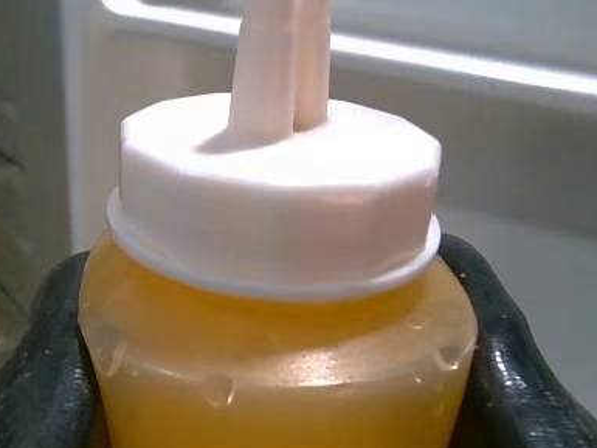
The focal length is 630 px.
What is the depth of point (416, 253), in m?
0.06
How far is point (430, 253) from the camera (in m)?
0.07
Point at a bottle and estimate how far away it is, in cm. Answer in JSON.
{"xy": [278, 324], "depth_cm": 5.9}
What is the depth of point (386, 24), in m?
0.25
